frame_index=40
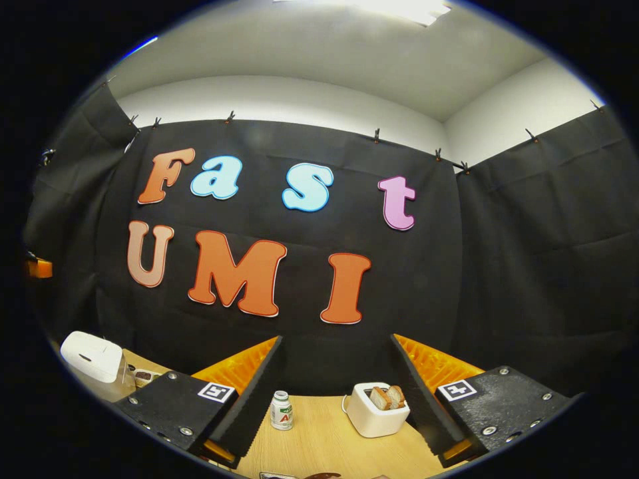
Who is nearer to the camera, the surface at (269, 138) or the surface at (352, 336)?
the surface at (352, 336)
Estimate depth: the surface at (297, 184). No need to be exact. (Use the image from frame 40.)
~852 millimetres
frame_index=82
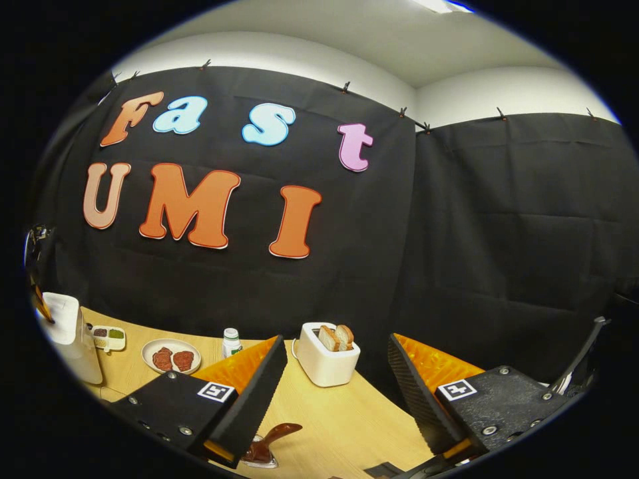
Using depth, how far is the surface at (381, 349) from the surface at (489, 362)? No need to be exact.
~552 millimetres
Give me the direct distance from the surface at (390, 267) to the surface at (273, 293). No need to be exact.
~548 millimetres
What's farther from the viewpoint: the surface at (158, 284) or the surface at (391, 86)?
the surface at (391, 86)
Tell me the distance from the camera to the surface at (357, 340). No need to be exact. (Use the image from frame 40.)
~716 millimetres
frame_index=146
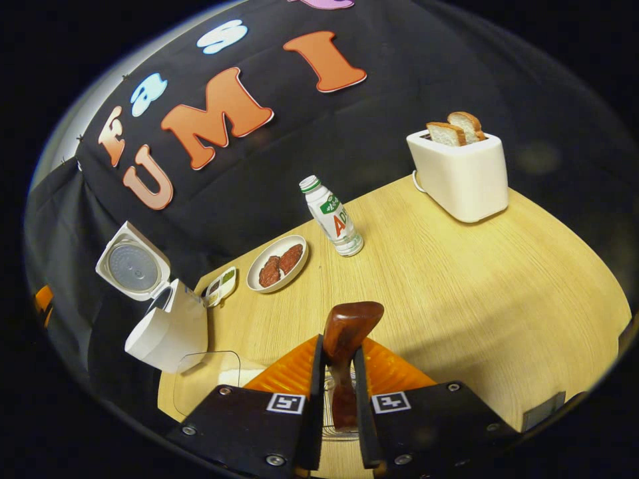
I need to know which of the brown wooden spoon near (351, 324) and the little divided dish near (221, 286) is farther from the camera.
the little divided dish
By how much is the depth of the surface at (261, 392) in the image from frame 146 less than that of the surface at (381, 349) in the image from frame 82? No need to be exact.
826 millimetres
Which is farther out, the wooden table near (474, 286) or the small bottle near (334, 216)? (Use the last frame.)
the small bottle
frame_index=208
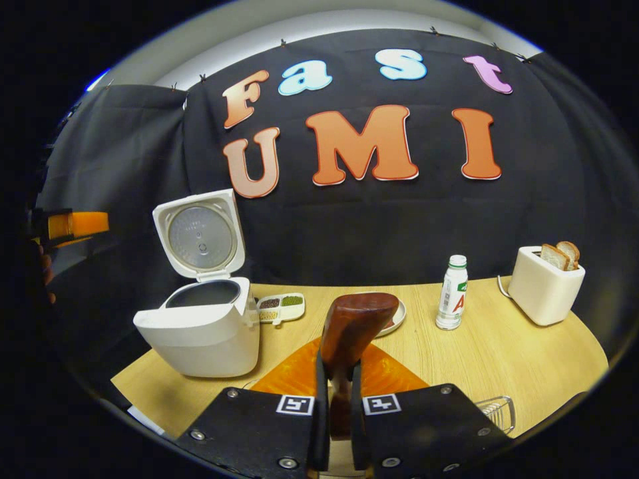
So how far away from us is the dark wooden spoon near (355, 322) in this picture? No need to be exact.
~78 millimetres
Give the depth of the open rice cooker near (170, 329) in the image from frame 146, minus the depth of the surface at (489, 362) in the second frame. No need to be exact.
-97 millimetres
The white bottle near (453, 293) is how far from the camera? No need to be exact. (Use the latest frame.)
~369 millimetres
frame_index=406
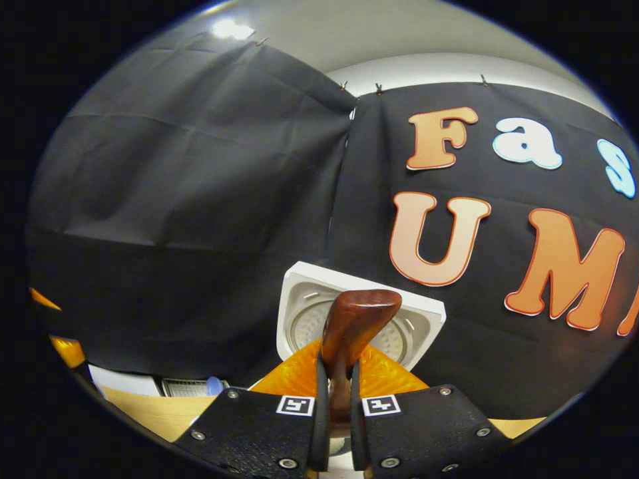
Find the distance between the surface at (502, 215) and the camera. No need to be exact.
~402 millimetres
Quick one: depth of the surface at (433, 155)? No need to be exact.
~587 millimetres
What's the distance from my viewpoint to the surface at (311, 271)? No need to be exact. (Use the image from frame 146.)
~486 millimetres
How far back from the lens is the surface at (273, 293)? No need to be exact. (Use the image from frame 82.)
~792 millimetres
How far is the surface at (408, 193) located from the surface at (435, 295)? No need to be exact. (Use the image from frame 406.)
~376 millimetres
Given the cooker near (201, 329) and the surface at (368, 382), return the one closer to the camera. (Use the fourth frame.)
the surface at (368, 382)
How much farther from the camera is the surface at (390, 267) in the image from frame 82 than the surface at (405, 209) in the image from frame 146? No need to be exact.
487 millimetres
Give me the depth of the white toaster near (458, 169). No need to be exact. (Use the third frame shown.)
~249 millimetres
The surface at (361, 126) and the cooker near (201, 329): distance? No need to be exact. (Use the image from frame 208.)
~756 millimetres
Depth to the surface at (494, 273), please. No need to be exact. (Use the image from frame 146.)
~223 millimetres
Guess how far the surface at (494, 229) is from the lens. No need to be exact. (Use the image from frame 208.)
~558 millimetres
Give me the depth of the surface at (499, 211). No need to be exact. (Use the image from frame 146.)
~274 millimetres
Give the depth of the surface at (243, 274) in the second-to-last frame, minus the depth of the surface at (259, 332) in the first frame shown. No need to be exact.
248 millimetres
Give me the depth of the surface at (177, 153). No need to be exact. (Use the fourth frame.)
~831 millimetres
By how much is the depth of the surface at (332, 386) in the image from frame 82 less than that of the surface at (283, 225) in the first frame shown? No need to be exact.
329 millimetres
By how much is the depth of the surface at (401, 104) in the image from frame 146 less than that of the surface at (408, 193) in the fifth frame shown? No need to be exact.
160 millimetres
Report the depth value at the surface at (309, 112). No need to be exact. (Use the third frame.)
~528 millimetres
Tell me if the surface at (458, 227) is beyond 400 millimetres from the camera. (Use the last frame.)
yes
